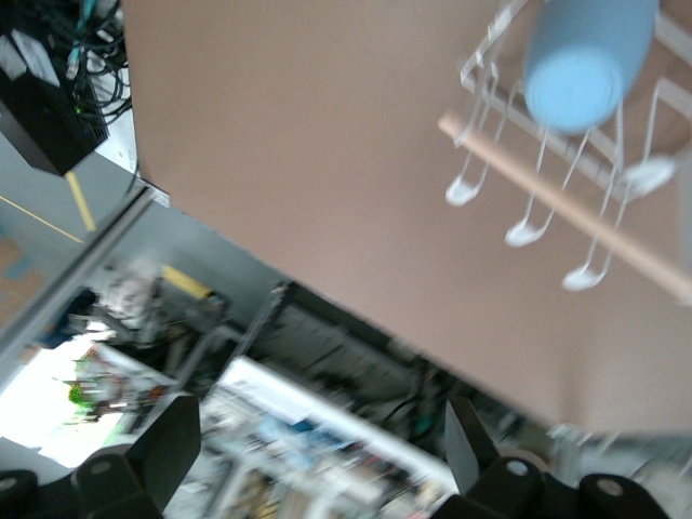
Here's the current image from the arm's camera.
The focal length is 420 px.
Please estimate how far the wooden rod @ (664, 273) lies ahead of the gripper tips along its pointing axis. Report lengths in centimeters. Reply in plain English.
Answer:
Approx. 15 cm.
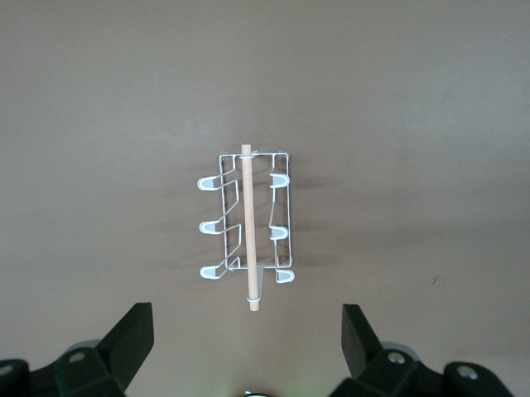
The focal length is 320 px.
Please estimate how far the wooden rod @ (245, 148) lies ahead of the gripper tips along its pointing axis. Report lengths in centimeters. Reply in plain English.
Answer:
Approx. 30 cm.
